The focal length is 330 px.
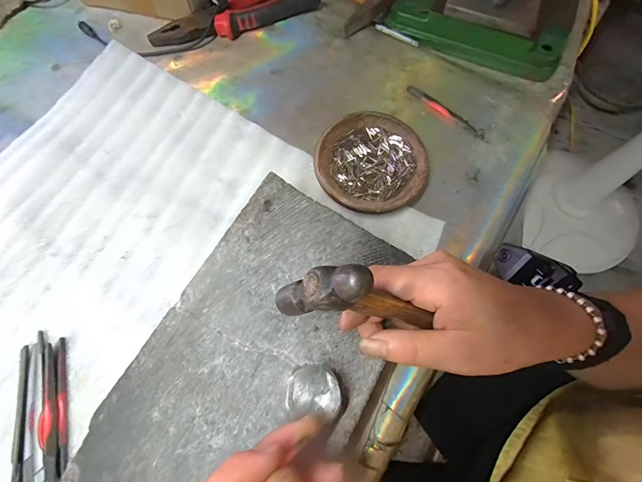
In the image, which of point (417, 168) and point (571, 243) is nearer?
point (417, 168)

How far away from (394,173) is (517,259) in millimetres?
136

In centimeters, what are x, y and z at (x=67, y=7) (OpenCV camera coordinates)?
(-32.2, -29.6, 42.3)

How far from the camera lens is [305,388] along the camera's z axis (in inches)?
8.15

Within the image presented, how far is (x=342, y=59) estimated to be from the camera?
1.325 ft

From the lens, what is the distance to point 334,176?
0.33 m

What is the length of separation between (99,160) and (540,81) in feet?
1.70

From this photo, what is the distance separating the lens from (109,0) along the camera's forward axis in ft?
1.39

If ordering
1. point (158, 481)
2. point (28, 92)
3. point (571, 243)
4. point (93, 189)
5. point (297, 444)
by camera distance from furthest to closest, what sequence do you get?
point (571, 243) > point (28, 92) > point (93, 189) > point (158, 481) > point (297, 444)

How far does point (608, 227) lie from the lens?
86.7 cm

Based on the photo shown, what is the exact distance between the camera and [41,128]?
35.4 centimetres

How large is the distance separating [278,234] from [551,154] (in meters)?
0.96

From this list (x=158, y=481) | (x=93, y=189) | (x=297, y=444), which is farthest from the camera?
(x=93, y=189)

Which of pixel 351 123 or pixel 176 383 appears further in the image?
pixel 351 123

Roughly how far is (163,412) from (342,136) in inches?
11.39

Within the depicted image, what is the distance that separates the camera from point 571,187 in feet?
2.81

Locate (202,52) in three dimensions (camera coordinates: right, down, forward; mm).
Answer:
(-145, -228, 405)

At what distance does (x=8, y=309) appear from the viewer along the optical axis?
11.49 inches

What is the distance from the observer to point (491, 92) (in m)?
0.38

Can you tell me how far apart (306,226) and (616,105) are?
1262mm

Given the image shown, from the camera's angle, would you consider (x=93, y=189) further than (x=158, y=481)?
Yes

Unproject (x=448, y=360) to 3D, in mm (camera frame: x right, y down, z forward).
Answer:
(73, 68, 190)

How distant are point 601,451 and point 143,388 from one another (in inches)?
12.91
